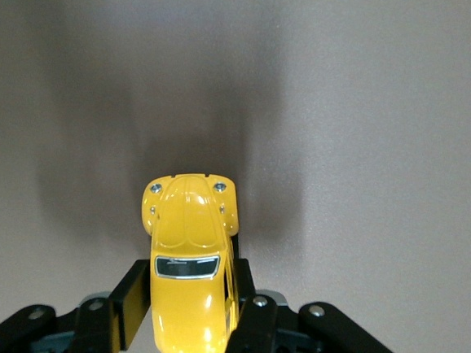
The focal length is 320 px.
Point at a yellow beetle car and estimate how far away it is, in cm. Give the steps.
Position in the image: (189, 210)
Endpoints: (151, 263), (232, 263)
Span in pixels = 232 - 151 = 81 px
Physical span ≈ 3.5 cm
Depth = focal length × physical span / span in pixels = 320 × 3.5 / 81 = 13.8 cm
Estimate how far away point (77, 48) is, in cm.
15.7
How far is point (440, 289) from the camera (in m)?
0.165
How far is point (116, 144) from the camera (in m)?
0.163
